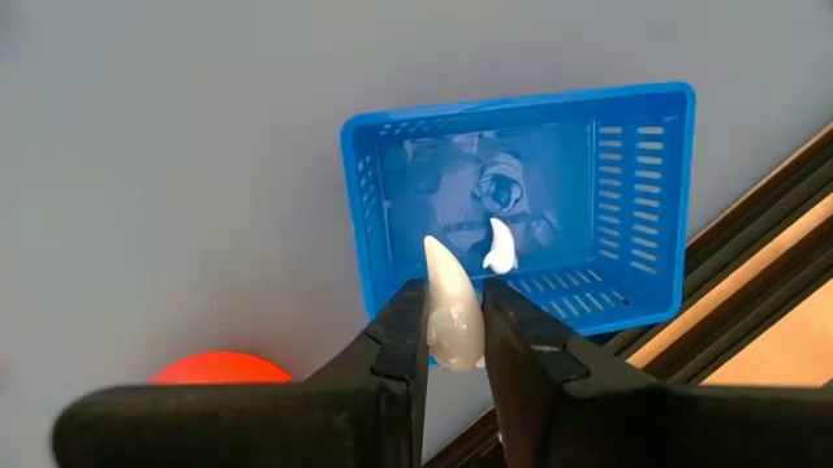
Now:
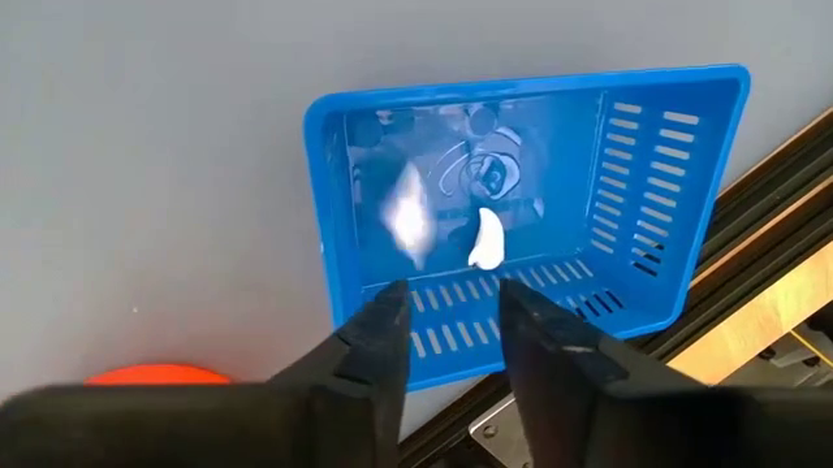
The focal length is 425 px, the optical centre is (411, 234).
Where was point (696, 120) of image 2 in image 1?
[662, 130]
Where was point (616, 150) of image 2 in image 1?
[608, 166]
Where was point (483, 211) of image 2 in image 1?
[493, 220]
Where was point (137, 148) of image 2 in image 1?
[227, 174]
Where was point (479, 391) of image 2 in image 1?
hidden
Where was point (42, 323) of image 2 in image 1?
[149, 310]
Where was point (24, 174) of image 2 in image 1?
[152, 194]
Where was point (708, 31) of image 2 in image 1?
[680, 66]
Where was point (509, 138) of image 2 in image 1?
[512, 159]
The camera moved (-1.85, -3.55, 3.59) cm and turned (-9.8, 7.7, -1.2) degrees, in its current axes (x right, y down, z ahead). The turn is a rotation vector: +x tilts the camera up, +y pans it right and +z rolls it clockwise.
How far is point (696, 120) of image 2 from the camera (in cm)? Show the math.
Same point in image 1: (662, 130)
Lens distortion: small
Without the rotation = (662, 130) rotated by (9.8, -7.7, 1.2) degrees = (604, 64)
Shift in x = 604 - 696 = -92 px
Pixels from centre = 604 - 411 = 193 px
Depth = (focal length * move right - pixels from centre * move ahead) / shift = (425 * (-1.85) - 193 * 3.59) / (-92) = (-786.25 - 692.87) / (-92) = -1479.12 / (-92) = 16.1 cm
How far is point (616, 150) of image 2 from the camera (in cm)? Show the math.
Same point in image 1: (608, 166)
Lens distortion: small
Without the rotation = (608, 166) rotated by (9.8, -7.7, 1.2) degrees = (551, 98)
Shift in x = 551 - 616 = -65 px
Pixels from centre = 551 - 411 = 140 px
Depth = (focal length * move right - pixels from centre * move ahead) / shift = (425 * (-1.85) - 140 * 3.59) / (-65) = (-786.25 - 502.6) / (-65) = -1288.85 / (-65) = 19.8 cm
